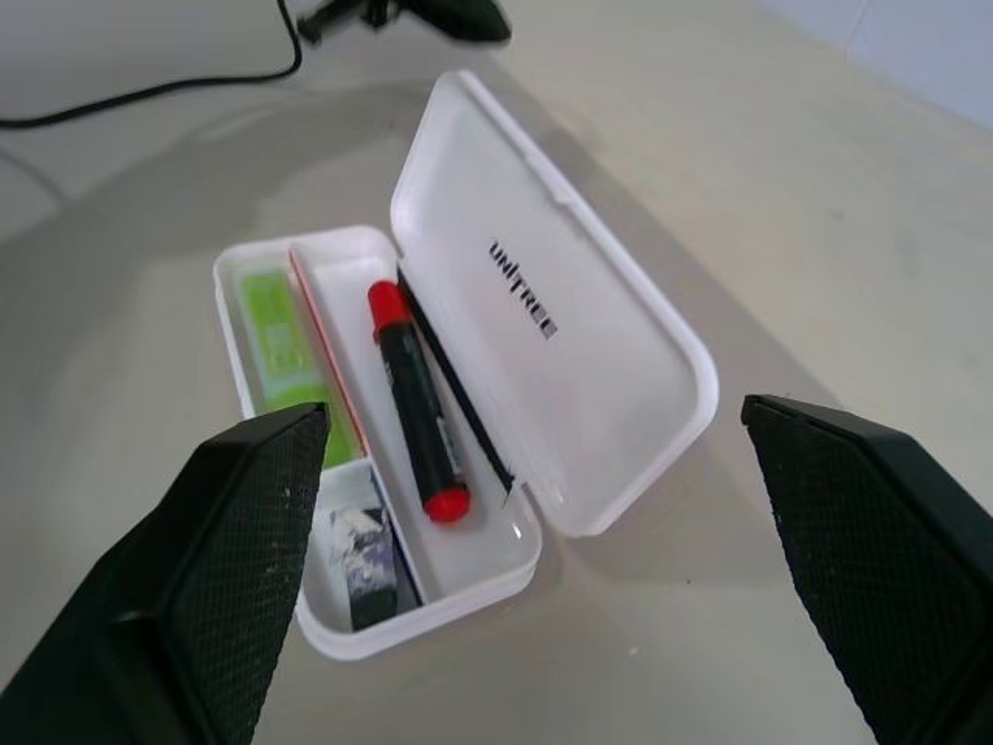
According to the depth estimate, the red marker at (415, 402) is 247 mm from the camera.
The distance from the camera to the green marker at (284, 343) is 262 mm.
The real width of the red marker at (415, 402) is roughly 17 mm.
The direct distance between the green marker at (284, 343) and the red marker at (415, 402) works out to 64 mm.
